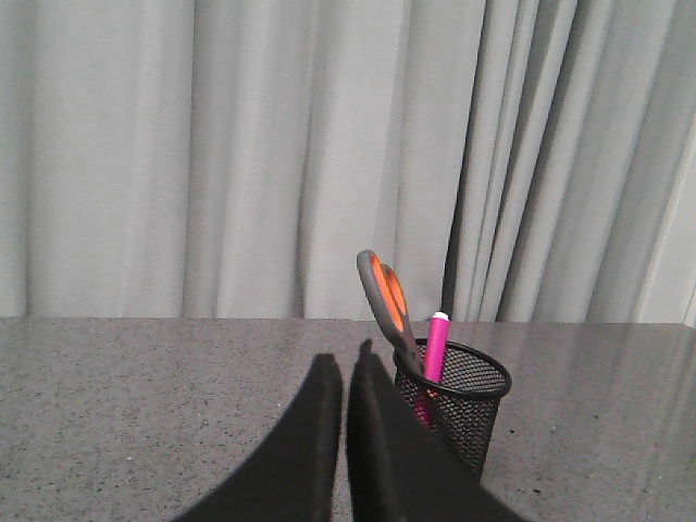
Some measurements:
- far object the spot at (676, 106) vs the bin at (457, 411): spot at (676, 106)
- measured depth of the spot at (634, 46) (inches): 30.9
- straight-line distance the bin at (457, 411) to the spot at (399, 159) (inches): 15.0
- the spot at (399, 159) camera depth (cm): 68.5
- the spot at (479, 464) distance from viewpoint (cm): 39.8
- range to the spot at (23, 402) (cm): 43.3
